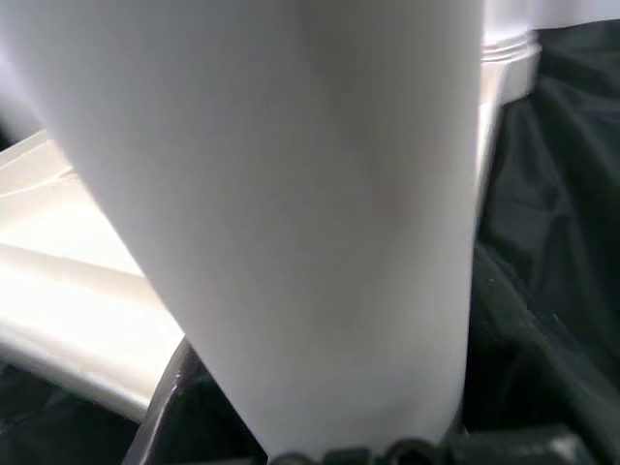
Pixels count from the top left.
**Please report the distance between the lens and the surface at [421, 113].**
~5.0 cm

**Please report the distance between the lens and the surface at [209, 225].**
~5.5 cm

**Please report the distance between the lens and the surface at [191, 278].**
~6.0 cm

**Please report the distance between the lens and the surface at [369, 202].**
~5.2 cm

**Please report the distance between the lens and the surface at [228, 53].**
~4.2 cm

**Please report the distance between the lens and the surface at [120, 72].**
~4.5 cm

